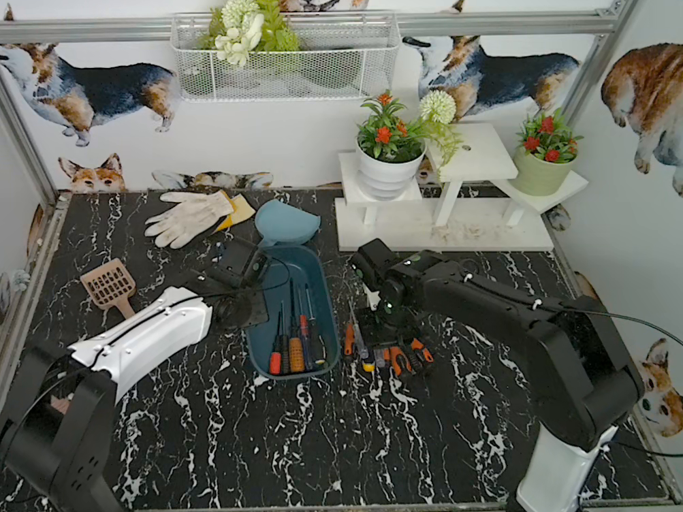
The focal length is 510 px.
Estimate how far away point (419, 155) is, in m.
0.92
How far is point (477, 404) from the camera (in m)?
0.90
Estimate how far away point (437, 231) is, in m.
1.14
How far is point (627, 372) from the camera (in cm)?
51.4
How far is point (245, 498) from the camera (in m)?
0.81
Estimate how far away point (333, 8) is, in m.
0.94
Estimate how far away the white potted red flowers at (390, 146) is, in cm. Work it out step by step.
Actual size ≈ 20.3 cm
Edge pixels: (390, 93), (390, 200)
Apparent size = 200 - 93 = 107 px
Distance from the camera = focal length * actual size / apparent size = 510 * 20.3 / 107 = 96.8 cm
